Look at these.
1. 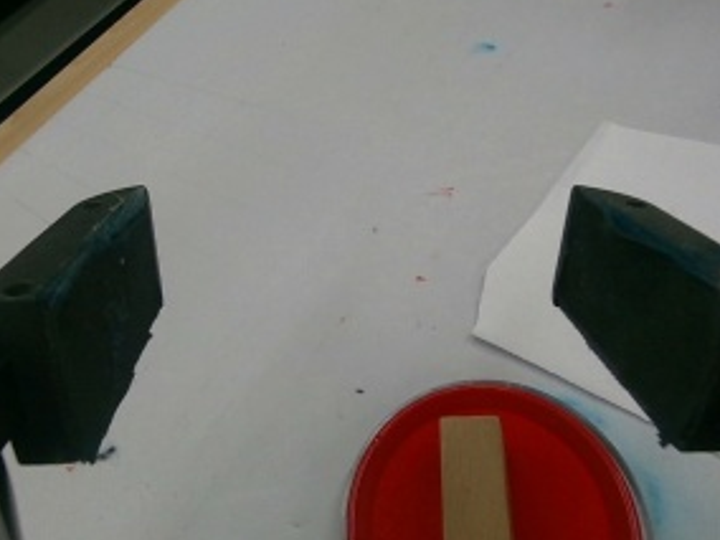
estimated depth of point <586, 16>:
10.6 in.
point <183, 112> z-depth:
12.9 in.
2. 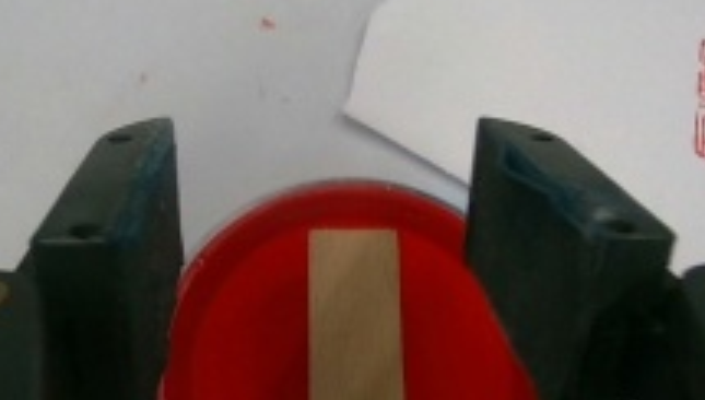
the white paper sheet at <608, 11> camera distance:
7.2 in.
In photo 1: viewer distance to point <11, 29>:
54.2 in.
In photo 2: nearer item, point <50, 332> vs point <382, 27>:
Point <50, 332>.
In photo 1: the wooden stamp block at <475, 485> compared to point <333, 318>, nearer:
The wooden stamp block at <475, 485>.
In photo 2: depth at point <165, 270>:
3.8 in.
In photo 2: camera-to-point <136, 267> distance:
3.1 in.
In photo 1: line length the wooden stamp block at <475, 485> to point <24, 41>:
67.6 in.
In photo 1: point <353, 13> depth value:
13.1 in.
